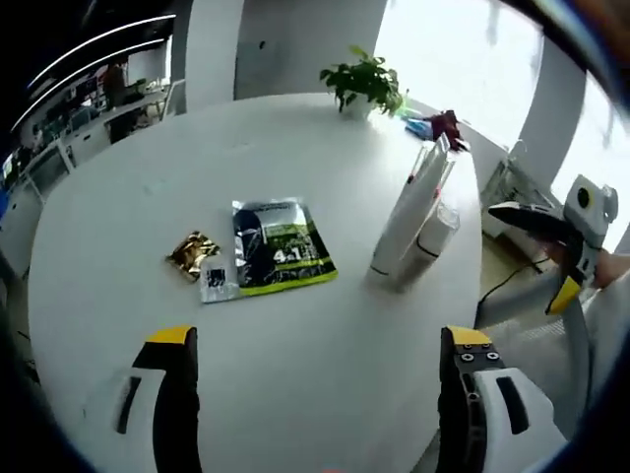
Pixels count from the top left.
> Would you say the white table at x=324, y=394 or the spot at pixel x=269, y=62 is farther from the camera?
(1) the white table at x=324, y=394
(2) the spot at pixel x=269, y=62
(2) the spot at pixel x=269, y=62
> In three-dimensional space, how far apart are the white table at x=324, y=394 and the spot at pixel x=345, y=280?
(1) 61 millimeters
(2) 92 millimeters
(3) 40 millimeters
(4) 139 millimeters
(4) 139 millimeters
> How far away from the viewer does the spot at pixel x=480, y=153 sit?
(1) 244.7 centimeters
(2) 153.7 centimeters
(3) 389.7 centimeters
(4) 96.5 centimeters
(2) 153.7 centimeters
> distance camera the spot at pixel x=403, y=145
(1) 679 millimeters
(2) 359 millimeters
(1) 679 millimeters
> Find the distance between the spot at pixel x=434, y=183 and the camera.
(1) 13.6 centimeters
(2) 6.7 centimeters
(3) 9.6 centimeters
(1) 13.6 centimeters
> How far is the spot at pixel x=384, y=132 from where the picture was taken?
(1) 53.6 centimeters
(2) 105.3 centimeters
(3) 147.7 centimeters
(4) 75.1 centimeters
(4) 75.1 centimeters
